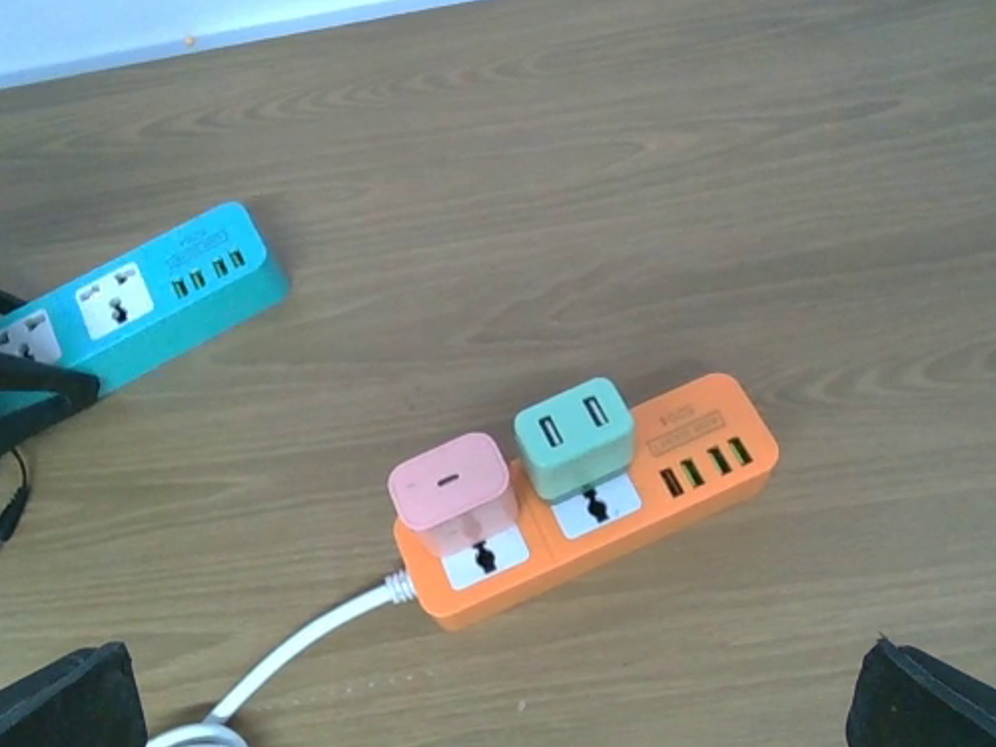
> From the camera's view, the orange power strip is not on which side of the pink adapter: right or left?
left
> If the arm must stay on the far side of the orange power strip from the pink adapter, which side of the orange power strip should it be on, left or right?
right
